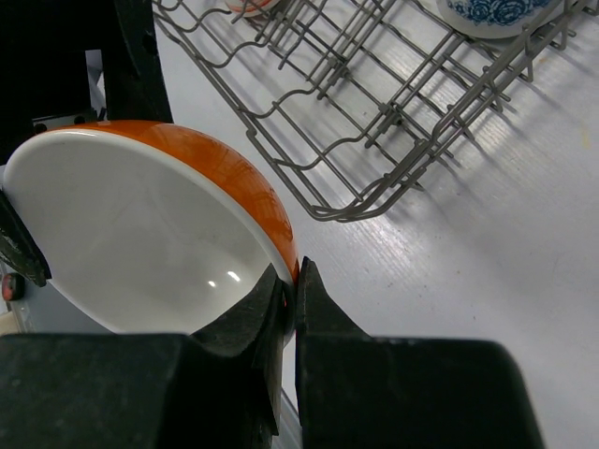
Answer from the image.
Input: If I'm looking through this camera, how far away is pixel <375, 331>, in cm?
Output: 35.7 cm
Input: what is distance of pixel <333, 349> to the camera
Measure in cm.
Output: 3.3 cm
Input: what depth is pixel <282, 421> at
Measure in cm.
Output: 9.7 cm
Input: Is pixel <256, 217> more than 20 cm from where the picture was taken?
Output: no
